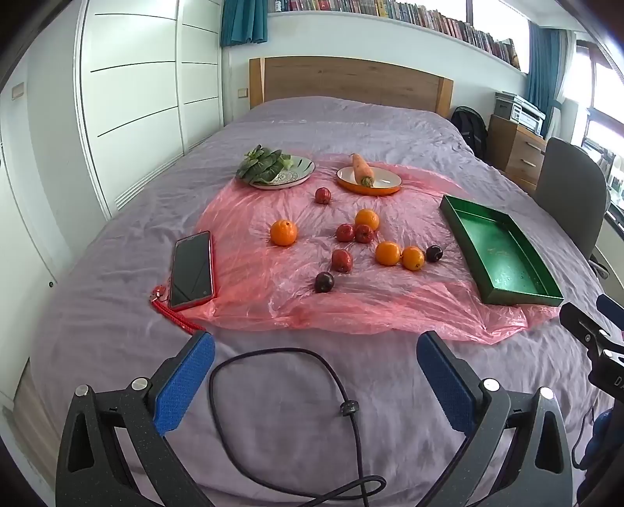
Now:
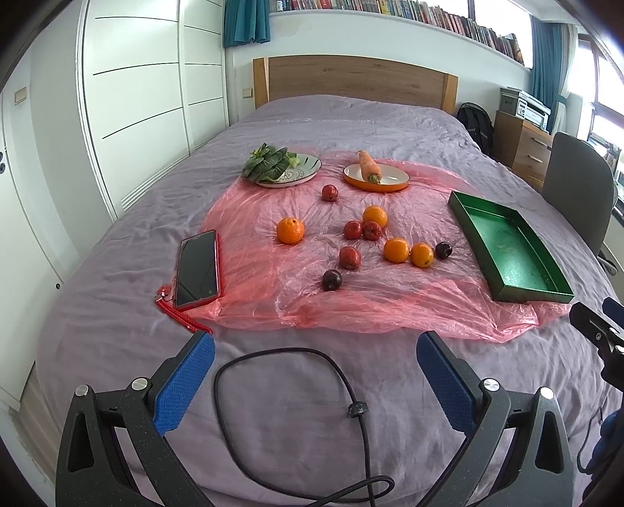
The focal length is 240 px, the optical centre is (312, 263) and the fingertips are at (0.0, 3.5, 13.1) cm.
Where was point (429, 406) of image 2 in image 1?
[420, 406]
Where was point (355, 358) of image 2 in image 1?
[347, 358]
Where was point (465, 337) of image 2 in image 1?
[454, 339]
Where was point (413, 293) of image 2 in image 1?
[404, 295]
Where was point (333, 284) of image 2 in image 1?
[325, 286]
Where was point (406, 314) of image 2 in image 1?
[397, 316]
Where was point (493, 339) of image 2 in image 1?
[481, 341]
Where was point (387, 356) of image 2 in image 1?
[378, 357]
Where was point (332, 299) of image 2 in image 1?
[324, 300]
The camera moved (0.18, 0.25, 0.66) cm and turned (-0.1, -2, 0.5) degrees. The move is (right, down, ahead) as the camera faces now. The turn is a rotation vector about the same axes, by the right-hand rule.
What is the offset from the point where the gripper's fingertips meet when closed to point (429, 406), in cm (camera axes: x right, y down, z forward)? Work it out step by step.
In image 1: (420, 406)
Lens distortion: too large to triangulate
Depth by eye ~ 19.1 cm
Right of the camera ~ 11.9 cm
Down from the camera ~ 14.7 cm
Offset = (right, down, depth) - fingertips = (11.9, 14.7, 19.1) - (0.0, 3.5, 13.1) = (11.9, 11.2, 6.0) cm
Between the fingers? no
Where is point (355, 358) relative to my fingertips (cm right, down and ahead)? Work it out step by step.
In image 1: (347, 358)
Lens distortion: small
With the camera's turn undone = (347, 358) rotated by (0.1, 2, -0.5) degrees = (356, 358)
Shift in x = 356 - 355 = 1 px, too small to triangulate
Depth by eye ~ 24.1 cm
Right of the camera ~ 4.6 cm
Down from the camera ~ 10.2 cm
Offset = (right, down, depth) - fingertips = (4.6, 10.2, 24.1) - (0.0, 3.5, 13.1) = (4.6, 6.7, 11.0) cm
Between the fingers? no
